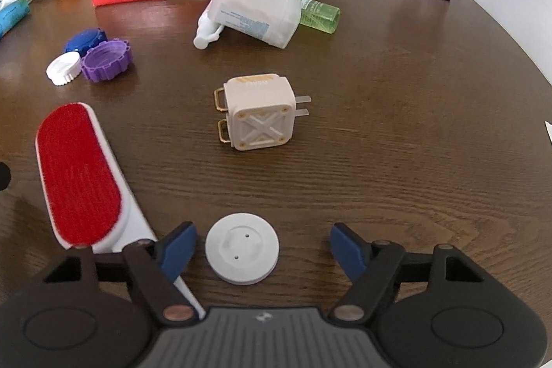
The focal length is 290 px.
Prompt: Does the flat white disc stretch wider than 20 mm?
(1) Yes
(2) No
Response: 1

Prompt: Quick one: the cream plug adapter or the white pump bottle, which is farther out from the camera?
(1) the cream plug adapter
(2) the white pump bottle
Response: 2

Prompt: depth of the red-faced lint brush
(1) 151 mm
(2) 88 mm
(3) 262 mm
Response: 1

